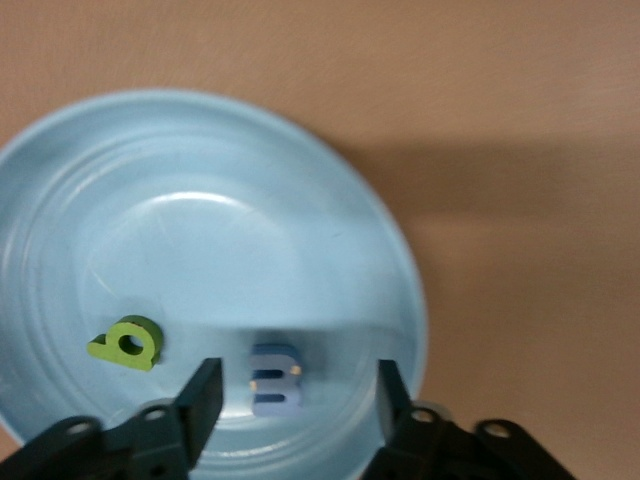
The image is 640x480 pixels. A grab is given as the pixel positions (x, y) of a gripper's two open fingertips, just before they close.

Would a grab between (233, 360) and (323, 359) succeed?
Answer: Yes

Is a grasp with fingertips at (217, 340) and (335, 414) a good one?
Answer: No

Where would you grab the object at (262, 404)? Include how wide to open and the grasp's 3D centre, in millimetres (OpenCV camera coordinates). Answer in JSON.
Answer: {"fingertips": [[232, 376], [324, 378]], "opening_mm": 45, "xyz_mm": [-22, 64, 186]}

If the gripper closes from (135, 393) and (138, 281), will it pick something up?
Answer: Yes

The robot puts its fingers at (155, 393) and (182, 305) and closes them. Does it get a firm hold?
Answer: No

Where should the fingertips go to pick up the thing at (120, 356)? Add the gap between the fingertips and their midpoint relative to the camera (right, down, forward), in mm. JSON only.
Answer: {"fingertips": [[123, 377], [135, 294]], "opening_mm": 45, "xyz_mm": [-92, 44, 183]}

